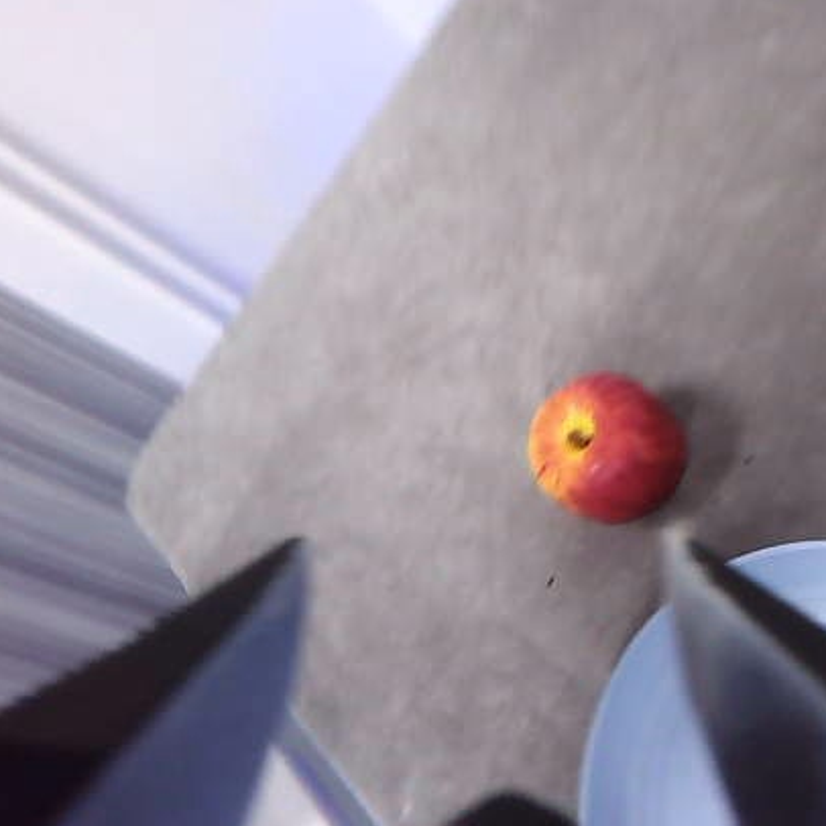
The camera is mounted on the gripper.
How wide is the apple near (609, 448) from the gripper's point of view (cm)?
~7.4 centimeters
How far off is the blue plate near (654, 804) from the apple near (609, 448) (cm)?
~15.7 centimeters
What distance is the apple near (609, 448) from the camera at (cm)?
~42.9 centimeters
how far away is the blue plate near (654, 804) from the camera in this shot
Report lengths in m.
~0.402 meters
